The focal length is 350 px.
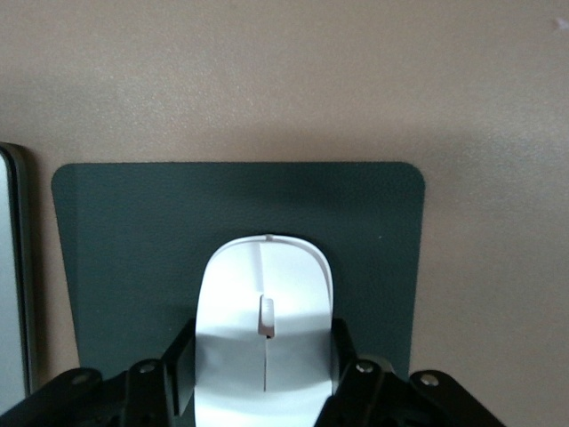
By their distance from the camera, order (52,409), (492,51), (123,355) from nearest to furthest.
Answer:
(52,409)
(492,51)
(123,355)

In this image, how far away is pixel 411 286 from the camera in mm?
157

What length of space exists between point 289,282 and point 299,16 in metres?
0.105

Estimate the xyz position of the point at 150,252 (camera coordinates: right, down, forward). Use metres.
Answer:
(-0.061, 0.016, 0.155)

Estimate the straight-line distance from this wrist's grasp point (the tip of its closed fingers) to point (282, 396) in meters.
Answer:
0.028

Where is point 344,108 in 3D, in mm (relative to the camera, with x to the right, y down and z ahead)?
(23, -44, 141)

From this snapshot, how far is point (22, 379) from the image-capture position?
0.160 m

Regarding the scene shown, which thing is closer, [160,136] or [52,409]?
[52,409]

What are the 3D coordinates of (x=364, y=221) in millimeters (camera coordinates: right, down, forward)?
(33, 2, 150)

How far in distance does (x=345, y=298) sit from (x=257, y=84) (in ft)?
0.331

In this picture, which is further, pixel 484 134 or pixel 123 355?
pixel 123 355

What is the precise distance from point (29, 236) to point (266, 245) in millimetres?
108

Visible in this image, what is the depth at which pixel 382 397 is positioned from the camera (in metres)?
0.103

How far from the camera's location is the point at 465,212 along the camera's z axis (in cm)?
15.0

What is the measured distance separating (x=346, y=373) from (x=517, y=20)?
0.147 meters

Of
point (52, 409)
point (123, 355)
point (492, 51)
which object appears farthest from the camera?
point (123, 355)

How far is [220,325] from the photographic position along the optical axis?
13.9 cm

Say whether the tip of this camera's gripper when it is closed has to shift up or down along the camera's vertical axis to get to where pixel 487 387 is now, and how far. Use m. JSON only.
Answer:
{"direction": "down", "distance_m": 0.022}

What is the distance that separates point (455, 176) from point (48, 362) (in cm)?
21.1

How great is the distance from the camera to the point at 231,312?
13.9 cm

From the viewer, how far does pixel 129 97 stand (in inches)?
5.56

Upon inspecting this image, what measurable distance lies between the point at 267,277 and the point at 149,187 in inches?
2.51

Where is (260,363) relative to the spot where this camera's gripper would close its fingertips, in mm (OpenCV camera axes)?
(-1, -3, -25)

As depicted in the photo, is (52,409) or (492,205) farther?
(492,205)

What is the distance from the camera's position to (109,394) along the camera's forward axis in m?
0.107

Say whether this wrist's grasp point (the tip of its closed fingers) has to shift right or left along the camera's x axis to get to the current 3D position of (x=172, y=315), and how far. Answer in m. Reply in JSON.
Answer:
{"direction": "left", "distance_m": 0.043}

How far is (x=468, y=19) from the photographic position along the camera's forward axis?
13.3 centimetres
